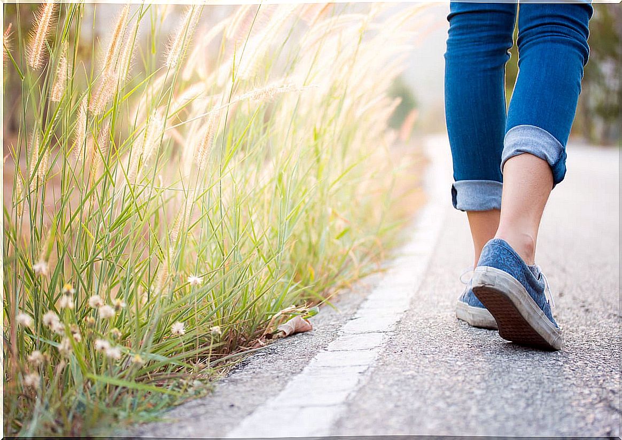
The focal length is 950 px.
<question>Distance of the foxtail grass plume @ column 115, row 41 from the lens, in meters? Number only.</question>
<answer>1.48</answer>
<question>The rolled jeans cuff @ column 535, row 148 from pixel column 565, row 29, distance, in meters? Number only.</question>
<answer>0.22</answer>
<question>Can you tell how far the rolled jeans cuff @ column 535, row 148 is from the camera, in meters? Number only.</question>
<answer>1.52</answer>
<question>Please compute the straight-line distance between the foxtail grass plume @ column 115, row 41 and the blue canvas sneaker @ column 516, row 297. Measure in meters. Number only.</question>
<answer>0.74</answer>
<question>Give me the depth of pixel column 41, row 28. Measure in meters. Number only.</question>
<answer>1.47</answer>
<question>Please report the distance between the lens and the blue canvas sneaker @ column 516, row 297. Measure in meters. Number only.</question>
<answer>1.47</answer>
